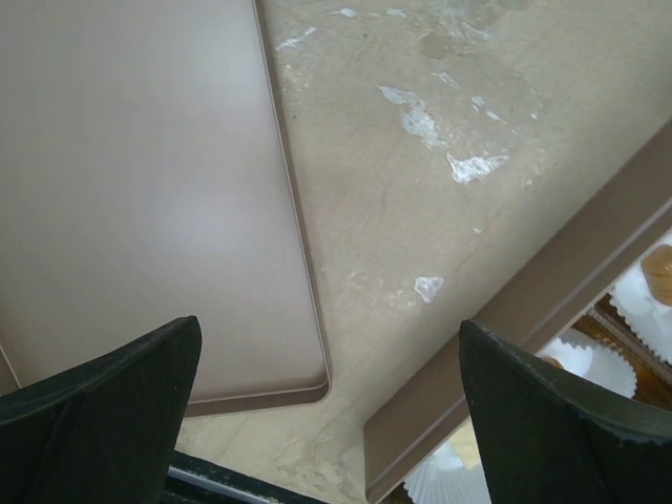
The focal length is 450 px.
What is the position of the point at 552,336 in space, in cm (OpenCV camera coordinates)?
(9.9, 3.9, 20.4)

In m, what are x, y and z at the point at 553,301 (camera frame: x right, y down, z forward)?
(0.104, 0.024, 0.212)

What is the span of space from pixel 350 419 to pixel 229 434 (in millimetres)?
81

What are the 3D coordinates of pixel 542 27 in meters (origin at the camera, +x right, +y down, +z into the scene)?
(0.097, -0.106, 0.210)

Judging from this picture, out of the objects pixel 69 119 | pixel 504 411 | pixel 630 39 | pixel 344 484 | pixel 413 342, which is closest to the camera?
pixel 504 411

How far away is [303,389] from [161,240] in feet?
0.407

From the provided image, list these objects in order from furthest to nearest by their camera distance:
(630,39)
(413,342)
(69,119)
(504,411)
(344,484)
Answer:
1. (344,484)
2. (413,342)
3. (69,119)
4. (630,39)
5. (504,411)

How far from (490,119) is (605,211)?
7.4 centimetres

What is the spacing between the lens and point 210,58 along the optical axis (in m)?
0.219

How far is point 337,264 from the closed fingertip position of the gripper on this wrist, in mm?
109

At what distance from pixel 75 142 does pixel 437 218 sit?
193 millimetres

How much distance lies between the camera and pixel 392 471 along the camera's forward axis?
24.3cm

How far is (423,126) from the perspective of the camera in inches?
8.96

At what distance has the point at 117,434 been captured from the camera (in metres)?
0.095

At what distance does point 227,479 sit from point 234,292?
0.481 ft

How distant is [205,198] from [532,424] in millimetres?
200

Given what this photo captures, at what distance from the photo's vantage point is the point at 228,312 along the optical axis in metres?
0.267

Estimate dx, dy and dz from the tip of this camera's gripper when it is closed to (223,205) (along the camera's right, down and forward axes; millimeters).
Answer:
(-58, -50, 96)

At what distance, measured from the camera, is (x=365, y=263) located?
25.5cm

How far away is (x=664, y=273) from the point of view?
0.235 metres

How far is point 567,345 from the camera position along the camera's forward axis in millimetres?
247

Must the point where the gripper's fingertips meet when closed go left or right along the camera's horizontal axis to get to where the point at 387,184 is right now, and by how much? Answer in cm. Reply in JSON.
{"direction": "right", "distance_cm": 3.0}

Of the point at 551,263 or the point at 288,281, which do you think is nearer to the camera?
the point at 551,263

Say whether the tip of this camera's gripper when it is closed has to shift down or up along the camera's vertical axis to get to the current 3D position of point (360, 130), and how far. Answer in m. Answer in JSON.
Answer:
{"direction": "up", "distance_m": 0.087}

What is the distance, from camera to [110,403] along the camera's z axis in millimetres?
92

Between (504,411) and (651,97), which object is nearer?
(504,411)
